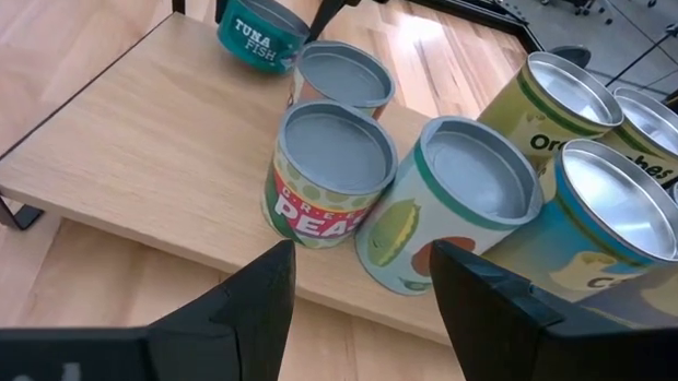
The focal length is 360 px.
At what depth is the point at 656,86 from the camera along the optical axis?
3.010 m

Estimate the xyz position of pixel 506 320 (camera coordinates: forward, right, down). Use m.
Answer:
(0.069, 0.033, 0.025)

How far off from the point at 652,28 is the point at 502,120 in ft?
18.624

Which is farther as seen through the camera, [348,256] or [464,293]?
[348,256]

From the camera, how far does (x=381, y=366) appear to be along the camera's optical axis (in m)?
0.221

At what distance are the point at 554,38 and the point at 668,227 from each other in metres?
3.502

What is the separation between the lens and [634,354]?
0.043m

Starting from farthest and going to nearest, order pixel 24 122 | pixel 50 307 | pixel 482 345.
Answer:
pixel 24 122, pixel 50 307, pixel 482 345

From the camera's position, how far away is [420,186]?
158 millimetres

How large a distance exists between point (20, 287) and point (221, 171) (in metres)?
0.119

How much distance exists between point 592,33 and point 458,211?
428.9 centimetres

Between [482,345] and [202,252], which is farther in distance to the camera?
[202,252]

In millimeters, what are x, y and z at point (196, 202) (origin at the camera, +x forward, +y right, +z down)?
(199, -81, 7)

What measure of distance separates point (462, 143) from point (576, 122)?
2.66 inches

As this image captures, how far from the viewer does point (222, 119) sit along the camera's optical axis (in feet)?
0.795

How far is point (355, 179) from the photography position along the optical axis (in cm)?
17.5

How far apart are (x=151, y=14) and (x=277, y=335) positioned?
38.3 cm

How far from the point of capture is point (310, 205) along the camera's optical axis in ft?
0.569

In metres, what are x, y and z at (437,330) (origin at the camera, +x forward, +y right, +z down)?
(0.206, 0.058, 0.082)

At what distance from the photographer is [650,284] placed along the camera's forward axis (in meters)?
0.179

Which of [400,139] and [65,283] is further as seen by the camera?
[400,139]

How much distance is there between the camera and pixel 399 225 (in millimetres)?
177

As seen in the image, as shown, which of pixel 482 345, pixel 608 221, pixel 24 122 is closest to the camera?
pixel 482 345
